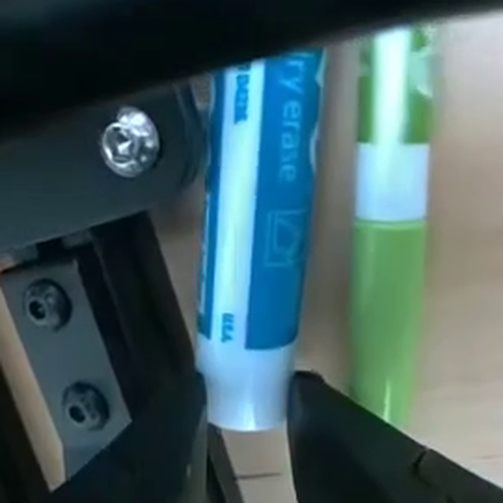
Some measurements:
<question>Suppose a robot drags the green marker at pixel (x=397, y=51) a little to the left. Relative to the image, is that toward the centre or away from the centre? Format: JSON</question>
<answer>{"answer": "toward the centre"}</answer>
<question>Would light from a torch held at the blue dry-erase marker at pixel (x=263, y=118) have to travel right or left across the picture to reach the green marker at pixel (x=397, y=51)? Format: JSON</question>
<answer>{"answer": "right"}</answer>
